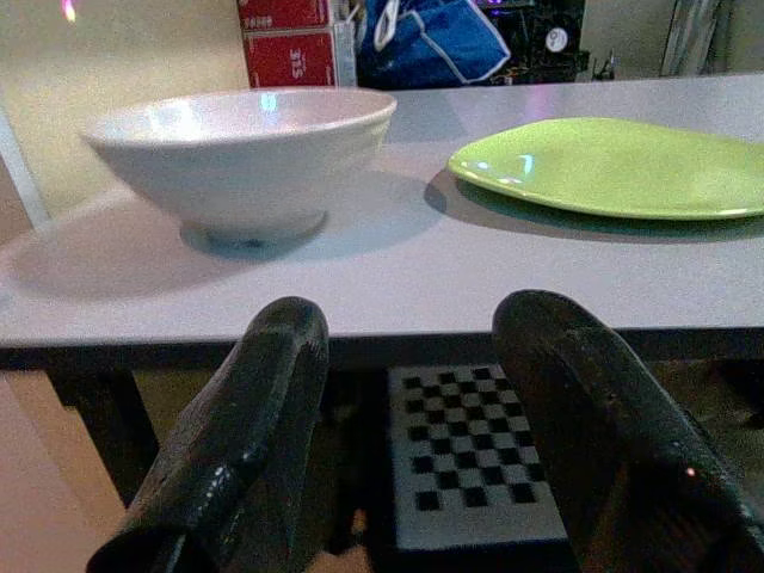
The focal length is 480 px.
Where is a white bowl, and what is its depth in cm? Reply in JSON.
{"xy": [247, 164], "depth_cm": 20.1}
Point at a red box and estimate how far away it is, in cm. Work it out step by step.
Position in the image: (295, 59)
Opposite edges: (247, 61), (333, 57)
Size in the image = √((333 − 247)² + (61 − 57)²) = 86 px
Actual size ≈ 15.3 cm
Distance from the camera = focal length × actual size ÷ size in the image = 480 × 15.3 ÷ 86 = 85.4 cm
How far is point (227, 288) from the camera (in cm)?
22.6
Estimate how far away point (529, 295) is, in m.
0.09
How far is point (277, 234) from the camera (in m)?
0.26
